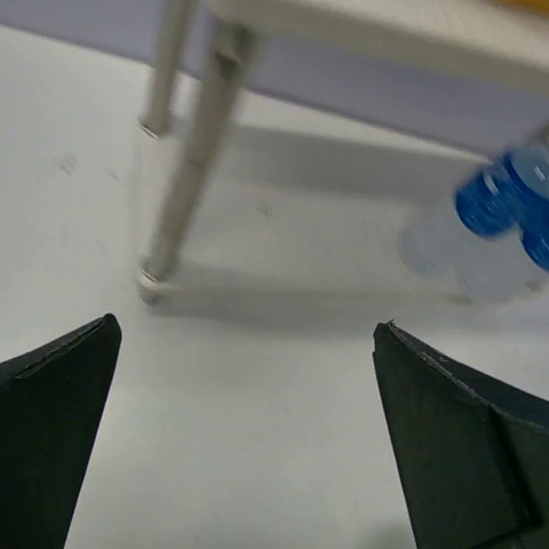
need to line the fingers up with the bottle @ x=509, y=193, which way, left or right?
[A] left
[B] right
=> [B] right
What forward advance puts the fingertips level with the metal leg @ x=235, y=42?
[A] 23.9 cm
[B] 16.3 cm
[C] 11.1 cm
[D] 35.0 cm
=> [C] 11.1 cm
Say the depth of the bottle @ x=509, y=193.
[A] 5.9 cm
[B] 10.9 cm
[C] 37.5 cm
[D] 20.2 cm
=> [C] 37.5 cm
